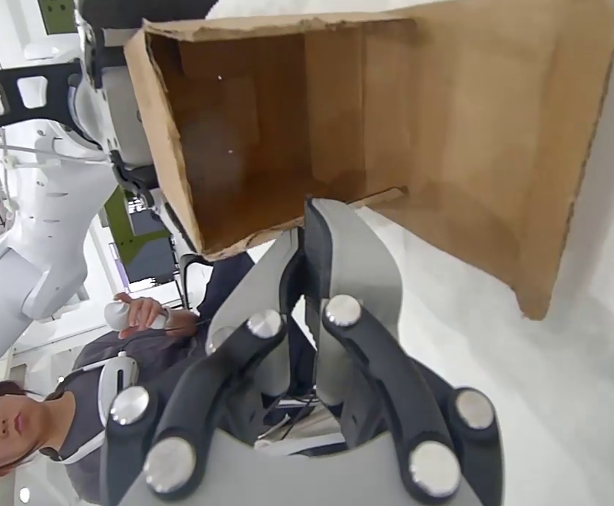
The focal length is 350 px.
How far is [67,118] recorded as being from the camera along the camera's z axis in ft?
0.764

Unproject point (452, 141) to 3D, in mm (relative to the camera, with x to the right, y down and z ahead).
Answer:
(45, -35, 106)

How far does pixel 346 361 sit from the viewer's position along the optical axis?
85 mm

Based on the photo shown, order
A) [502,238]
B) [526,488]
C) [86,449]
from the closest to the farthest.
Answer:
[502,238] < [526,488] < [86,449]

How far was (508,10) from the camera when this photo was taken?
0.253 ft

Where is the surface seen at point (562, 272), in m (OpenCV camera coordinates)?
(0.068, 0.006, 0.090)

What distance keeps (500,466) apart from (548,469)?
8.0cm

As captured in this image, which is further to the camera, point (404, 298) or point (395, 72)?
point (404, 298)

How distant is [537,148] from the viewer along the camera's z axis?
84 mm

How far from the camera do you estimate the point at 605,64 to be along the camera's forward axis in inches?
2.53

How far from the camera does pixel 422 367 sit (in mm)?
79

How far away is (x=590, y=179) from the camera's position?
76 mm

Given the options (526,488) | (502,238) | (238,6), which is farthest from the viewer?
(238,6)

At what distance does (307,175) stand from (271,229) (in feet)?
0.163

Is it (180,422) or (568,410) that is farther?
(568,410)

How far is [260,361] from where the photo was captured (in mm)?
82

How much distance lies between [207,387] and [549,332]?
0.313ft

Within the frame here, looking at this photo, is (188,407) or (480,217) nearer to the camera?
(188,407)

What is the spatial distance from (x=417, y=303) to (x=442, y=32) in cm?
10.6

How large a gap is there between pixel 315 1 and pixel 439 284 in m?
0.135

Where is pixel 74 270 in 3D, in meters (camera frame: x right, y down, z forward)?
(-0.320, 0.025, 0.474)

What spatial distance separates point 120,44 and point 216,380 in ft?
0.547

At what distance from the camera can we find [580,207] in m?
0.081
